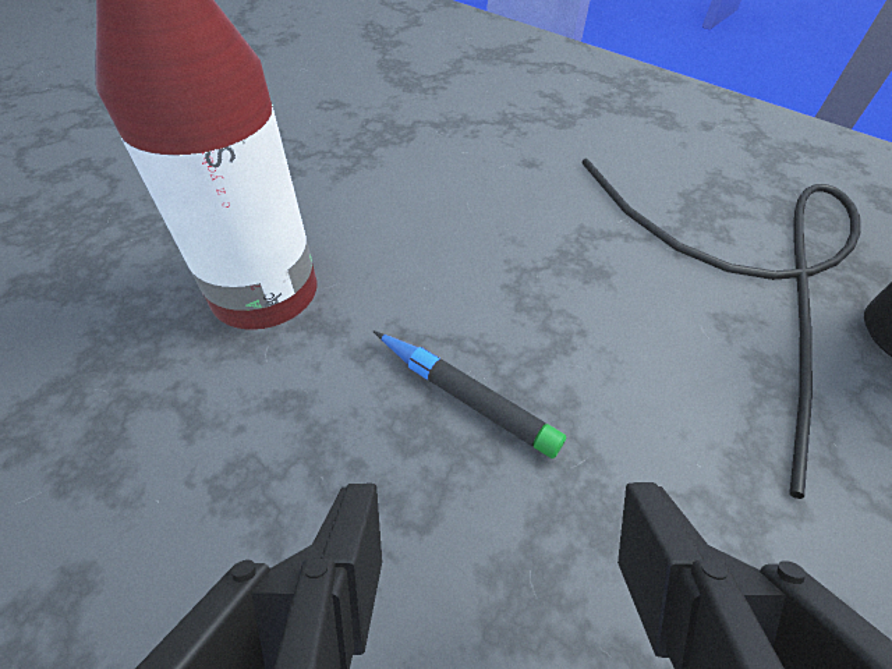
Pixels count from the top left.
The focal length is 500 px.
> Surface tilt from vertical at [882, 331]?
0°.
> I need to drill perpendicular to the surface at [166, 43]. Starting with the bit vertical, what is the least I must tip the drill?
64°.
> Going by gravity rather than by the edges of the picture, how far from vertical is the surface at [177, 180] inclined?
0°.
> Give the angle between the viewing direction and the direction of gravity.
39°.
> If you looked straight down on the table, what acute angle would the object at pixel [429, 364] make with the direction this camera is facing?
55°.
